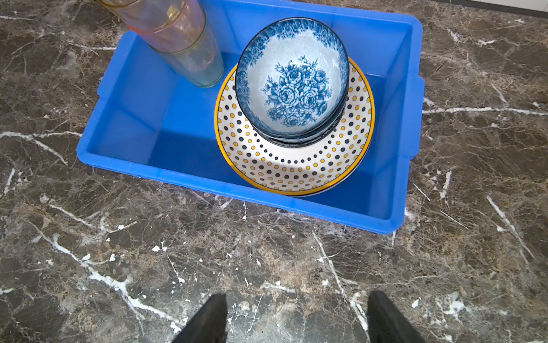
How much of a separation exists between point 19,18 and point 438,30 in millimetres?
775

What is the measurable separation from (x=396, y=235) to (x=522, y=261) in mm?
156

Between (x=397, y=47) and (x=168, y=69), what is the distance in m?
0.338

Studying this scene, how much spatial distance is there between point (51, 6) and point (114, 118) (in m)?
0.386

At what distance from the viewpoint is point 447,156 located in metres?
0.311

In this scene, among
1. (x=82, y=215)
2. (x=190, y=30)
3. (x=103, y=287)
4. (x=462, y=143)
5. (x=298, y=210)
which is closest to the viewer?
(x=298, y=210)

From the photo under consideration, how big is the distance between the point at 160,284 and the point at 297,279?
18.7 cm

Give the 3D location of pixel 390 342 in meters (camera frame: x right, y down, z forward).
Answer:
(0.036, 0.049, 0.069)

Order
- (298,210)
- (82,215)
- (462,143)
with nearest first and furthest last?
1. (298,210)
2. (462,143)
3. (82,215)

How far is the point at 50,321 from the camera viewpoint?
0.350 metres

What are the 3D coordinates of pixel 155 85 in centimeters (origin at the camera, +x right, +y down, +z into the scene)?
(-17.1, -11.8, 36.4)

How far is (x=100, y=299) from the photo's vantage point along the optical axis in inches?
13.58

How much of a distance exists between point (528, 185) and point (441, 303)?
7.61 inches

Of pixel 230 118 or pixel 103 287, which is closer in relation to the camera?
pixel 230 118

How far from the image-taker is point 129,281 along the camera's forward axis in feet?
1.131

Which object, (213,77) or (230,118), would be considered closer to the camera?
(230,118)

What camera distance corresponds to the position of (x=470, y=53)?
0.342 metres

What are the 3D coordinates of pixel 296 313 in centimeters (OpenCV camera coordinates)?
(3.0, 16.8, 29.7)

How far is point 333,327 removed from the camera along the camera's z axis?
28.6cm

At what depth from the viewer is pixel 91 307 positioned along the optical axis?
0.345m

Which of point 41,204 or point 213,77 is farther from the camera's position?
point 41,204

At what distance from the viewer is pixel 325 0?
1.350 feet

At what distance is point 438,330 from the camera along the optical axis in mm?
264
